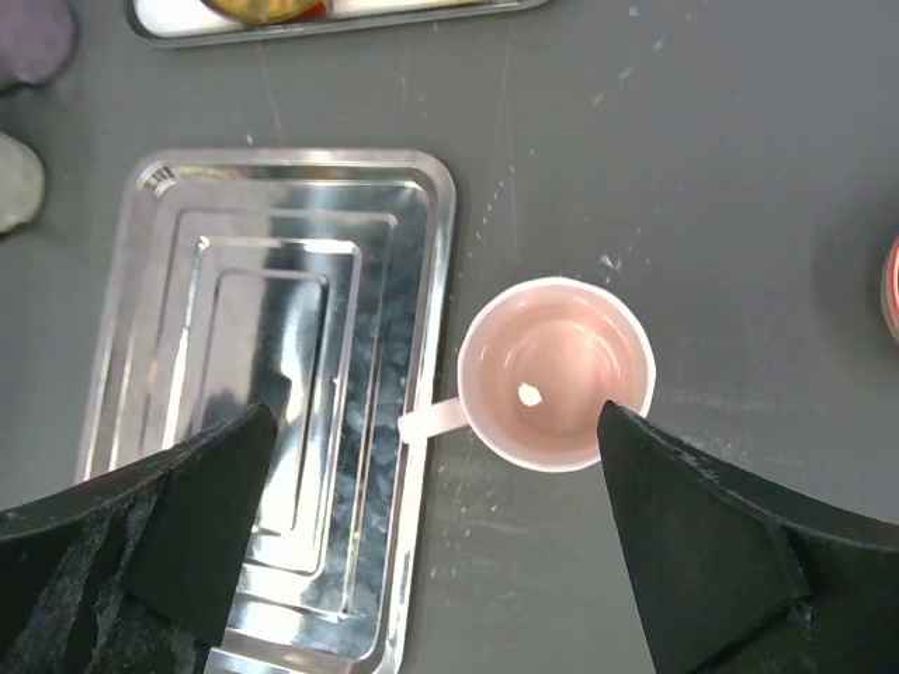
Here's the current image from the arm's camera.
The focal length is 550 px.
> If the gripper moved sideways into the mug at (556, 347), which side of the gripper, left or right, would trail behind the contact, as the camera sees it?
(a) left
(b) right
(a)
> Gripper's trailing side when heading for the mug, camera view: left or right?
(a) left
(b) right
(a)
